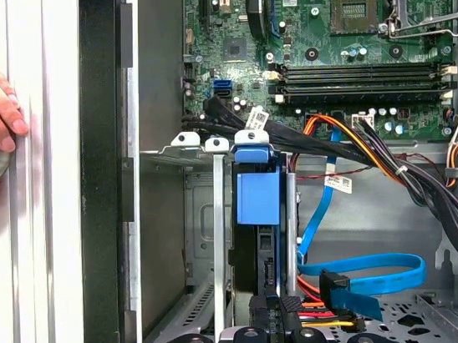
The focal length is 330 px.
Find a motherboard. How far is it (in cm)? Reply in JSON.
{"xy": [299, 48], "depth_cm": 30.6}
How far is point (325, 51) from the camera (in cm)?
30.4
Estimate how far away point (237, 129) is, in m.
0.250
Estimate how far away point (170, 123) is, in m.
0.270
